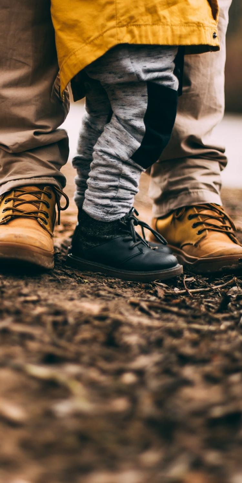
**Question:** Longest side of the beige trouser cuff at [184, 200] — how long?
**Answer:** 0.120 m.

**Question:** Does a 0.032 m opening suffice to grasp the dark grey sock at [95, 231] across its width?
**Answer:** No.

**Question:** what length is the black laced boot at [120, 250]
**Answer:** 0.173 m.

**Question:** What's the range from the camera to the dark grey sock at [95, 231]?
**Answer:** 1.000 m.

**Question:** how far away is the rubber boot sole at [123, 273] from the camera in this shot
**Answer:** 0.992 m.

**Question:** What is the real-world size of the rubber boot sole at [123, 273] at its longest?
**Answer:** 0.174 m.

